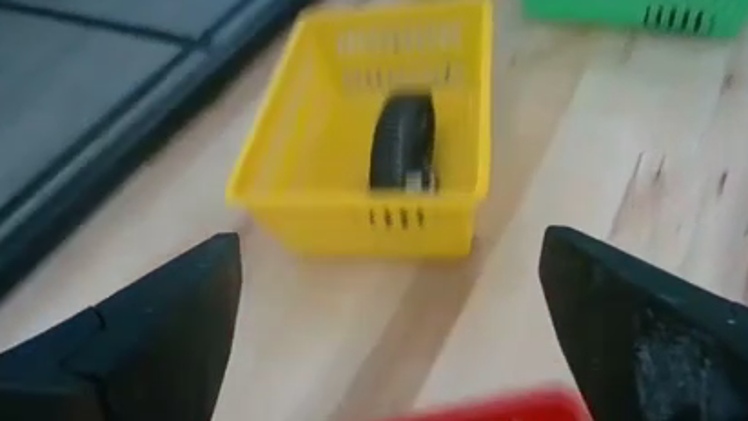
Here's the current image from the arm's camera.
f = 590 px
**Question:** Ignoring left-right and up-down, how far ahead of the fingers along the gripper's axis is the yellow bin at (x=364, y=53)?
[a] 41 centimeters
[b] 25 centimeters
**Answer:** [b] 25 centimeters

